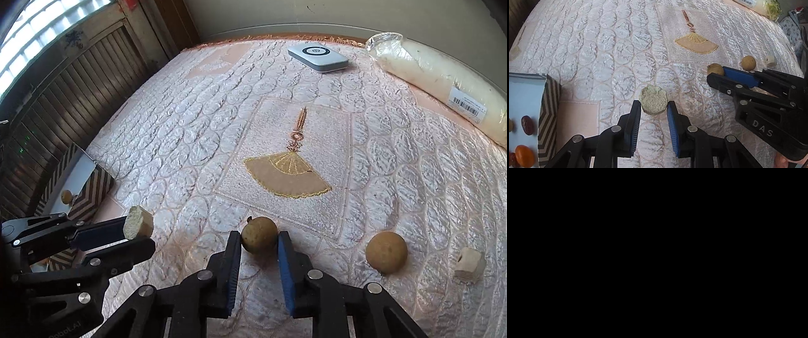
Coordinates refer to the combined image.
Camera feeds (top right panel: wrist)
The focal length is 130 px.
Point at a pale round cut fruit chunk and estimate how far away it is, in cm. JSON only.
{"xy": [653, 102], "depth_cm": 11.4}
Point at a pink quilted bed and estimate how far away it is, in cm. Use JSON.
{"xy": [612, 31], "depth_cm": 19.0}
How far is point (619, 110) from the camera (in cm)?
14.2
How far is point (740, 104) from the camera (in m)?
0.085
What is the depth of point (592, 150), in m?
0.065
